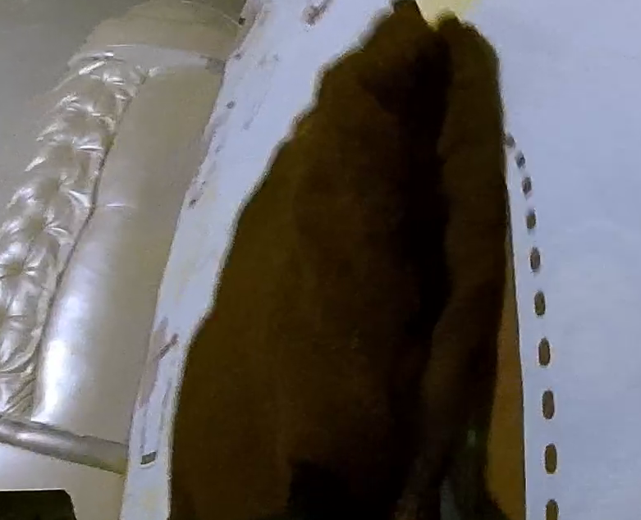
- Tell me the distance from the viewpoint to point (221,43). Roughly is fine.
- 5 feet or so.
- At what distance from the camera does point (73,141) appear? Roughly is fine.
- 5 feet, roughly.
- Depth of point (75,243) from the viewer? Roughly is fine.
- Somewhere near 4 feet.
